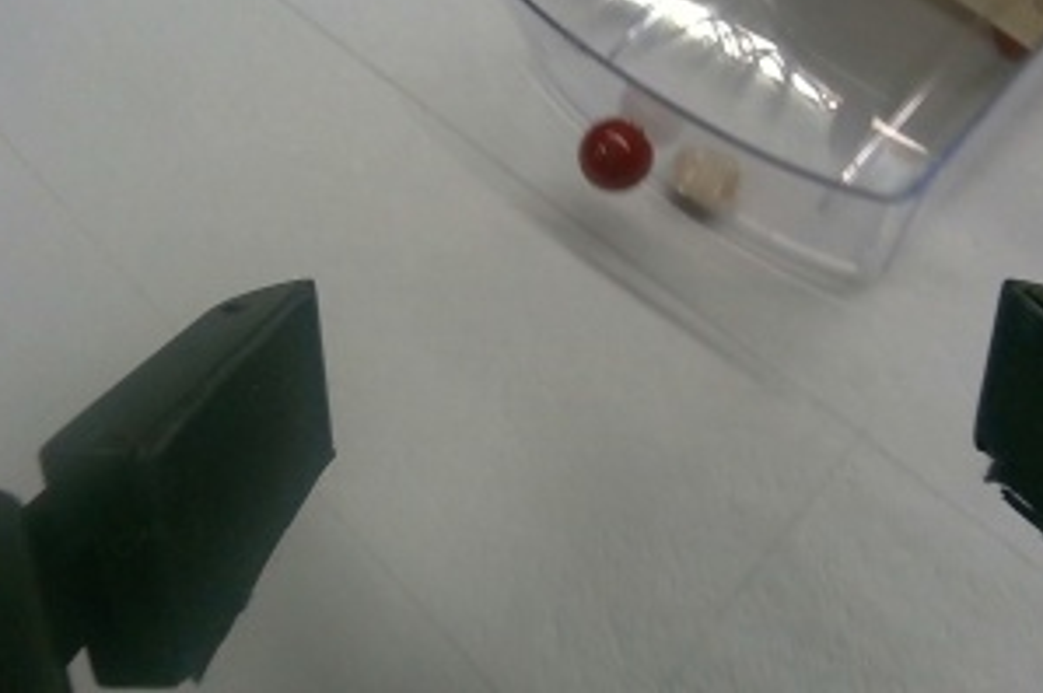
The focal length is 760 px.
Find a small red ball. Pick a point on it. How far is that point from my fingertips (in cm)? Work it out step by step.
Where the fingertips would meet: pixel (643, 316), depth ≈ 11.2 cm
Small red ball: pixel (614, 145), depth ≈ 17.1 cm
Ahead = object depth - fingertip depth = 17.1 - 11.2 = 5.9 cm
Right of the fingertips ≈ -0.2 cm
Down from the fingertips ≈ -3.5 cm
Straight-line distance = √(ahead² + right² + down²) = √(5.9² + (-0.2)² + (-3.5)²) = 6.9 cm
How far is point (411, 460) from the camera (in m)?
0.177
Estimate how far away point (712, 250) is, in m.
0.195
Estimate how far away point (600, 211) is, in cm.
20.2
